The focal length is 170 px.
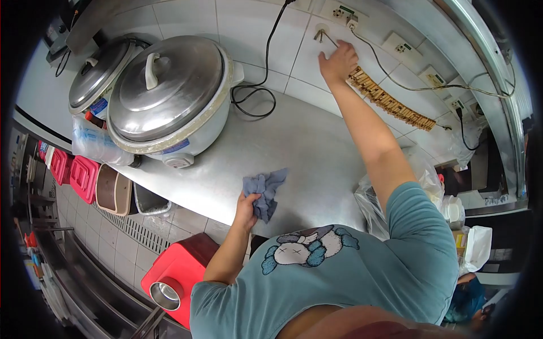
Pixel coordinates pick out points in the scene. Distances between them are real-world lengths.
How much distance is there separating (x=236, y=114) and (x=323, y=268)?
65.1cm

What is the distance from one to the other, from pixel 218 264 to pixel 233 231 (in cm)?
11.0

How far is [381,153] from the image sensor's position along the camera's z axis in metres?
0.292

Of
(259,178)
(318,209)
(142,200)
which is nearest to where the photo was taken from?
(259,178)

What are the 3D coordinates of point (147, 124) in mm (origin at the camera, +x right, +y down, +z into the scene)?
(-314, -111, 333)

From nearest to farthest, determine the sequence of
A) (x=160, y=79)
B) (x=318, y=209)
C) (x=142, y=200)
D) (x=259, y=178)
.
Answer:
1. (x=160, y=79)
2. (x=259, y=178)
3. (x=318, y=209)
4. (x=142, y=200)

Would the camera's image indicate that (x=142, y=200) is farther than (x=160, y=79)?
Yes

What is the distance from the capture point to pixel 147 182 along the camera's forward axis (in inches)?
21.83

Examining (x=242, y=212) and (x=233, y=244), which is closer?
(x=233, y=244)

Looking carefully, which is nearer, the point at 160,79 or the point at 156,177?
the point at 160,79

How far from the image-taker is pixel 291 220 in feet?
2.070

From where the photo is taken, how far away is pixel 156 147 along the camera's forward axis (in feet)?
1.156

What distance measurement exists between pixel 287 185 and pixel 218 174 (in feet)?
0.859

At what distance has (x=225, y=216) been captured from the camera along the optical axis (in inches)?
23.70

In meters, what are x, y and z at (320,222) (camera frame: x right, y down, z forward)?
(0.179, 0.206, 0.644)

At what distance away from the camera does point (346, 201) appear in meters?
0.679

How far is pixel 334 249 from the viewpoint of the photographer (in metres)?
0.250

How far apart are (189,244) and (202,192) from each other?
46.3 cm

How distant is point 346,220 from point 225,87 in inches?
25.81

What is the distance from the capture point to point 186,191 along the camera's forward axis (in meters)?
0.588

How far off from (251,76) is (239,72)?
0.210m

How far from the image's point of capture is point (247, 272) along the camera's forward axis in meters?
0.268

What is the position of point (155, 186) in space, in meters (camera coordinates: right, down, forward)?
(-0.463, 0.067, 0.557)
